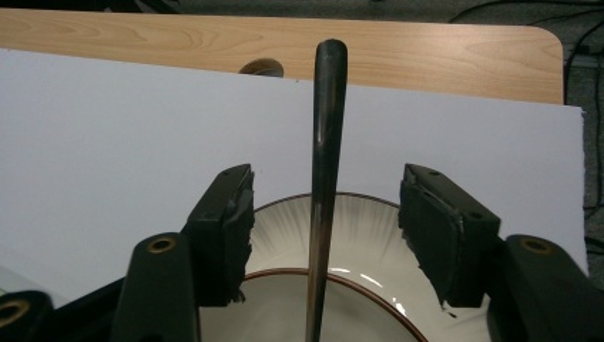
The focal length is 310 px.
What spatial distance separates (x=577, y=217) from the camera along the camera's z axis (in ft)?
0.546

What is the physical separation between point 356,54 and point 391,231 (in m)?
0.182

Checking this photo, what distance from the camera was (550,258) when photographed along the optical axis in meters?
0.063

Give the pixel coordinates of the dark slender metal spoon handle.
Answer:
(324,164)

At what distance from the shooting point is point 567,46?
93.6 centimetres

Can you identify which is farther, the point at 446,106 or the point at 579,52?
the point at 579,52

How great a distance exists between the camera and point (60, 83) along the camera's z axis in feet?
1.096

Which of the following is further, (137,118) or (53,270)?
(137,118)

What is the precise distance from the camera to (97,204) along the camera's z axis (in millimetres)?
249

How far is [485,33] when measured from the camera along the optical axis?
257mm

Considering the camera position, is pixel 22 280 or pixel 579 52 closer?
pixel 22 280

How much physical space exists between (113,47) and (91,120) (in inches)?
5.44

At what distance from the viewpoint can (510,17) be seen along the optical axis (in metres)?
1.019

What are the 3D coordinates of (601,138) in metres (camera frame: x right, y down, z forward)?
(0.830, -0.091, 0.848)

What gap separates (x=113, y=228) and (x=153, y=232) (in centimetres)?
3.6

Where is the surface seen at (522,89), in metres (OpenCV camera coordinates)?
(0.164, -0.061, 0.227)

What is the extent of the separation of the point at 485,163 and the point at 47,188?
0.346 meters

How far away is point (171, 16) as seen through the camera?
38.1 centimetres
